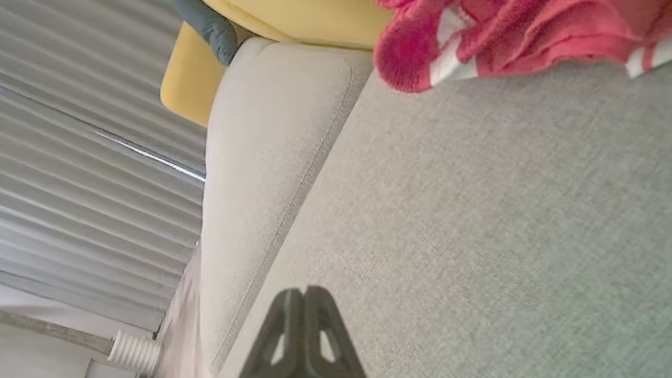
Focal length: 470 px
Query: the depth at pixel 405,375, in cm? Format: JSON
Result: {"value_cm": 20.0}
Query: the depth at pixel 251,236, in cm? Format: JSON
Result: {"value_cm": 69.5}
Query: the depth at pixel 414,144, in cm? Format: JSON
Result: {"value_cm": 27.7}
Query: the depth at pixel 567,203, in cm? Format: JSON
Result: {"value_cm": 17.1}
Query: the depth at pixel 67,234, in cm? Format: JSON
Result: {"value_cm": 375.3}
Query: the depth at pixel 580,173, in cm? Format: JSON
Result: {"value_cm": 17.2}
